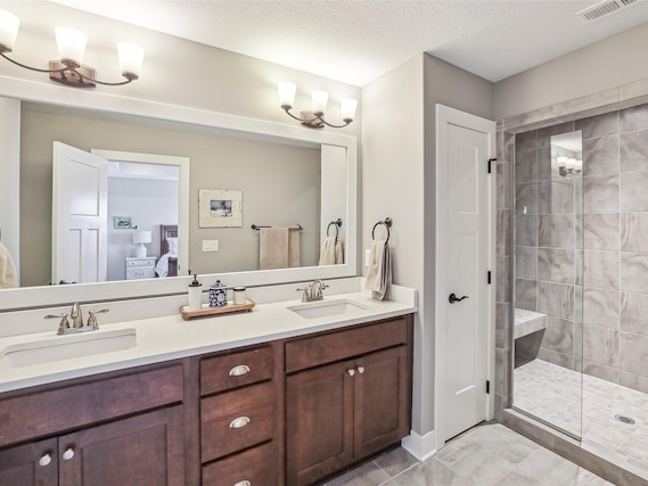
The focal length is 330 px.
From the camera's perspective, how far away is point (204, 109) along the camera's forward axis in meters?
1.97

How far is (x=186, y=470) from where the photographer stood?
1.41m

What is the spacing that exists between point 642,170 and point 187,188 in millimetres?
3448

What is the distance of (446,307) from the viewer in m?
2.14

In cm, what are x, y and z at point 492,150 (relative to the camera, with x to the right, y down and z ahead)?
(122, -67, 237)

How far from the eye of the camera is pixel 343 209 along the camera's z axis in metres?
2.46

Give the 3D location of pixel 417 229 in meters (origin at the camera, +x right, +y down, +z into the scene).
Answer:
(0.58, -0.08, 2.05)

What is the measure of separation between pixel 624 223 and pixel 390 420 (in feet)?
8.42

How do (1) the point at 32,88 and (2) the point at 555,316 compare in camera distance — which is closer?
(1) the point at 32,88

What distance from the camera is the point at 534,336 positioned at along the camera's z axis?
269 centimetres

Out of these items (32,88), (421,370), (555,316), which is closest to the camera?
(32,88)

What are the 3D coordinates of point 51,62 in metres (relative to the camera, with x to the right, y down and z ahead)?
(-1.30, -0.86, 1.61)

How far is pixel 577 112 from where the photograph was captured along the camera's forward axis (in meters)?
1.98

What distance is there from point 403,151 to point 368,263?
2.69 ft

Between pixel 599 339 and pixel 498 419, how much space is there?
52.9 inches

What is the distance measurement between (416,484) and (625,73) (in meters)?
2.55

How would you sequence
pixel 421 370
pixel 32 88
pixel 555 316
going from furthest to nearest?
pixel 555 316, pixel 421 370, pixel 32 88

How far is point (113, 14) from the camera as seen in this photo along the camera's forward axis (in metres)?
1.70

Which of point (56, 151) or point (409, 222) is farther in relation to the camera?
point (409, 222)

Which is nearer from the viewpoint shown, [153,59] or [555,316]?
[153,59]

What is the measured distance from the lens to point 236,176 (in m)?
2.09

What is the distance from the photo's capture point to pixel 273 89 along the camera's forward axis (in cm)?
218

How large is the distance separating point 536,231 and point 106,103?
3044mm
